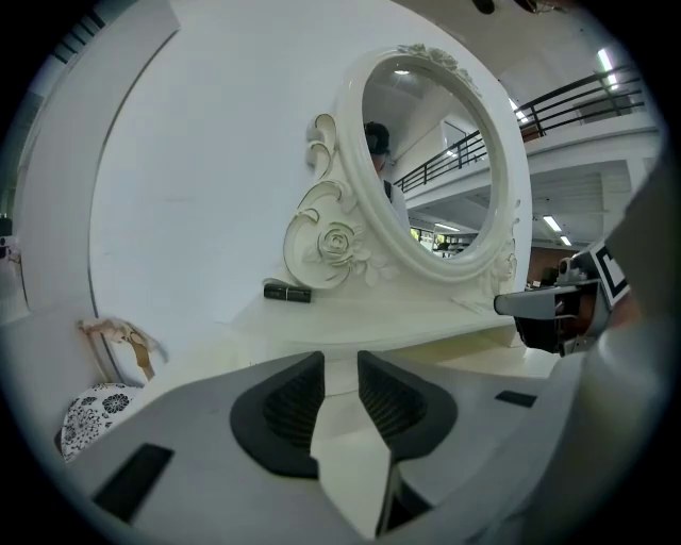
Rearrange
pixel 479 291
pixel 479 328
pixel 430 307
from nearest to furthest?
pixel 479 328 → pixel 430 307 → pixel 479 291

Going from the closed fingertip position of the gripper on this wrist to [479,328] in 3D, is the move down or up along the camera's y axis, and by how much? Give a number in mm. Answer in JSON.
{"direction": "down", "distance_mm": 44}

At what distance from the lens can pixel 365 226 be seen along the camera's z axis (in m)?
0.261

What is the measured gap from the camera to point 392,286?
29.1cm

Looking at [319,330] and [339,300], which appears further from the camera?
[339,300]

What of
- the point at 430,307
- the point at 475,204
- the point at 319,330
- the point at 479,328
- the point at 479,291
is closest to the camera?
the point at 319,330

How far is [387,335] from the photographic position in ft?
0.548

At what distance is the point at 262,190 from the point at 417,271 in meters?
0.313

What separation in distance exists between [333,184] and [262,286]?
0.200 meters

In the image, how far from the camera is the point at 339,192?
240 millimetres

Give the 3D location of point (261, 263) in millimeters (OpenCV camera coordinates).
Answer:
(-130, -11, 250)

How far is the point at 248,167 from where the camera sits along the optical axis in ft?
0.758

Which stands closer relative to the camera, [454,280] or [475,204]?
[454,280]

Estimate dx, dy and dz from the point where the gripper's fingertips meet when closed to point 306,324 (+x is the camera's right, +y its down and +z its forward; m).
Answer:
(-0.046, 0.009, 0.069)

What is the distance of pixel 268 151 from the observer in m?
0.230

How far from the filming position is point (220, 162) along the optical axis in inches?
8.75

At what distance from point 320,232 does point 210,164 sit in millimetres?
257

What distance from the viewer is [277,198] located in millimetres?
243

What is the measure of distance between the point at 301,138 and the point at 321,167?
0.073 meters

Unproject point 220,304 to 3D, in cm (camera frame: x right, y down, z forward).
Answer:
(-22.2, 6.5, 25.6)

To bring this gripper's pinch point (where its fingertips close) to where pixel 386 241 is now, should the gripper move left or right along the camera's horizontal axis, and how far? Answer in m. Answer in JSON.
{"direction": "right", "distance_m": 0.072}

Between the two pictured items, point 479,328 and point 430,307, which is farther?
point 430,307

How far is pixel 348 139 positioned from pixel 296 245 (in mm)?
194

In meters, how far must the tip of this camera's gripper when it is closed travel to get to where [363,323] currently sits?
0.092

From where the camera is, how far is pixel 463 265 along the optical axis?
0.982 feet

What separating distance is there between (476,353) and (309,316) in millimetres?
358

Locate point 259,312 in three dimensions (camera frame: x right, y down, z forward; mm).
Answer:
(-104, 55, 192)
